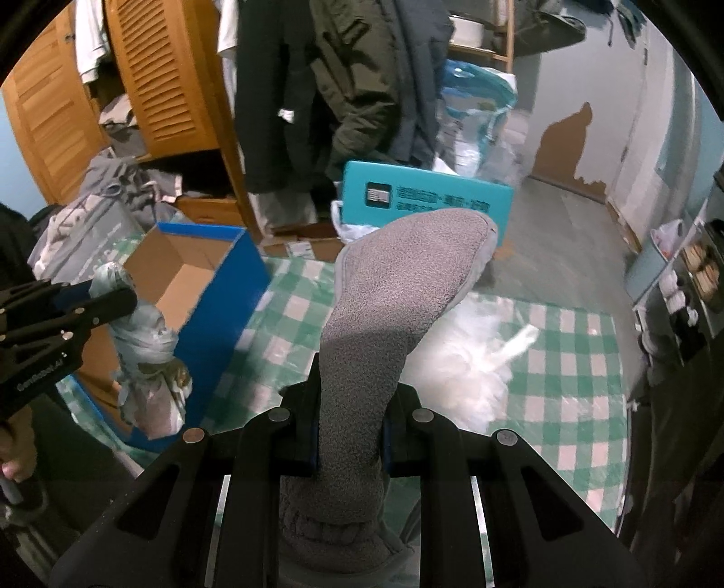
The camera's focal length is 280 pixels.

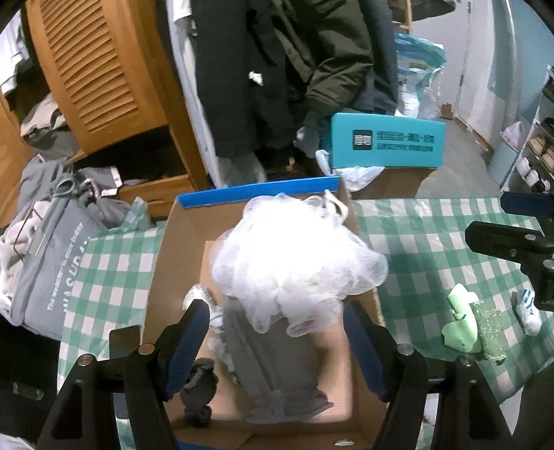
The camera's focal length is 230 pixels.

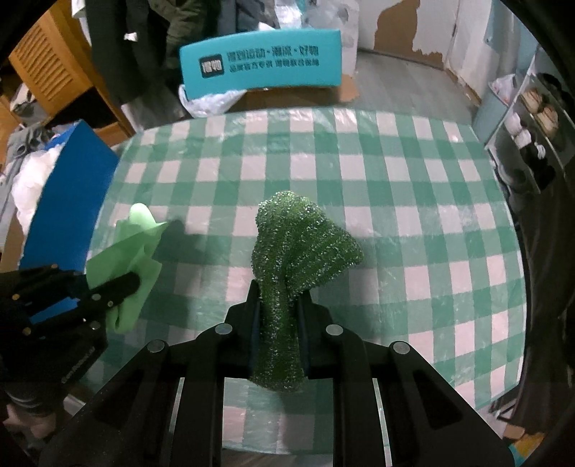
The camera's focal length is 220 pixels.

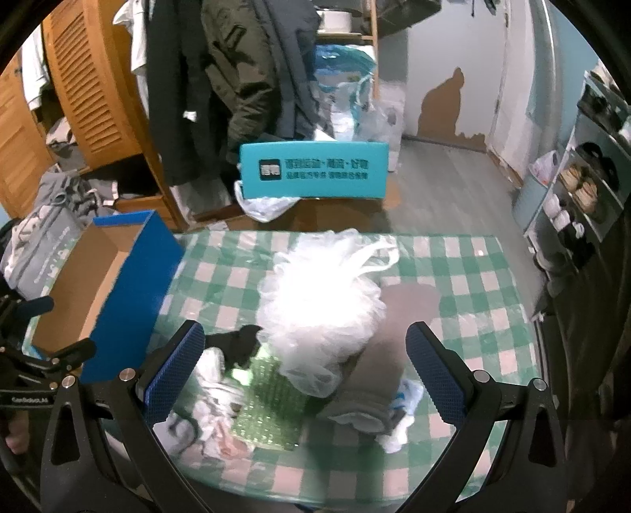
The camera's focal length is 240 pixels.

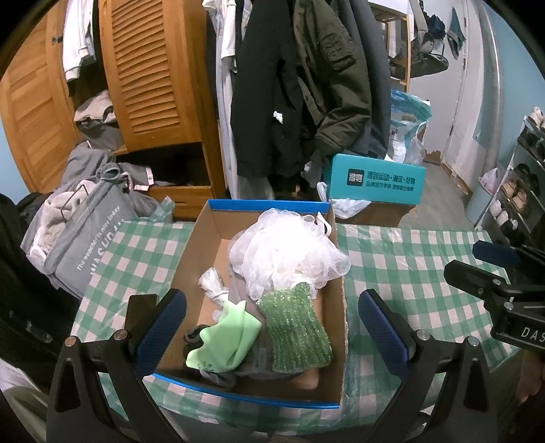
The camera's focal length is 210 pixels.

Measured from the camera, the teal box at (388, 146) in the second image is 0.507 m away.
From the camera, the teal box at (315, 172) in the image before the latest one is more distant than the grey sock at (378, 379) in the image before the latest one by 0.325 m.
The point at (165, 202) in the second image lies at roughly 0.831 m from the camera.
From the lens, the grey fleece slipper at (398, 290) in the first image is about 0.105 m away.
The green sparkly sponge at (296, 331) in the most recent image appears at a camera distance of 0.215 m.
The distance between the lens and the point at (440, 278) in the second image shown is 0.299 m.
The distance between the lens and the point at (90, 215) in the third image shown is 0.240 m.
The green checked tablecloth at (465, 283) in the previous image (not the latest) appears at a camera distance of 0.333 m.
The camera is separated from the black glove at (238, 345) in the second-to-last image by 0.280 m.
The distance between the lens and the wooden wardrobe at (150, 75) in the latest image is 0.483 m.
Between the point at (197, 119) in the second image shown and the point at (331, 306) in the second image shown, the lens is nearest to the point at (331, 306) in the second image shown.
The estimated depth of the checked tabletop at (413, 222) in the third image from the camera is 0.215 m.
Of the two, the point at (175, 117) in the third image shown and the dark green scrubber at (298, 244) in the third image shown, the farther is the point at (175, 117) in the third image shown.
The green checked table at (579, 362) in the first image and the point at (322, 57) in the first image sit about 0.764 m from each other.
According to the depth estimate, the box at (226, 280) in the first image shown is 0.324 m from the camera.
